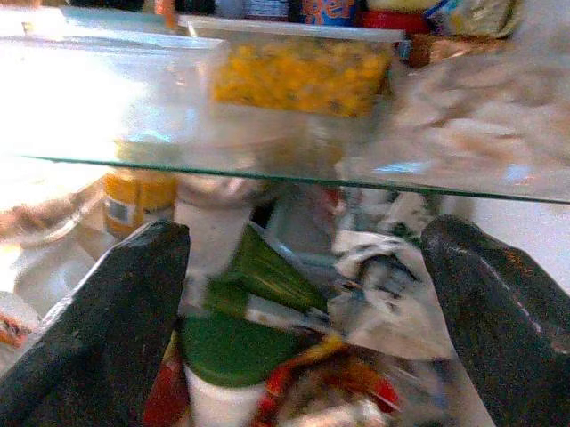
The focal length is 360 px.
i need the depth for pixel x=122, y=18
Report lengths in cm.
28.5
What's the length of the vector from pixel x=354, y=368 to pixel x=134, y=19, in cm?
33.0
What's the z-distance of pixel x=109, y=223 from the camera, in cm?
31.1
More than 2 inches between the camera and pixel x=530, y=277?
yes
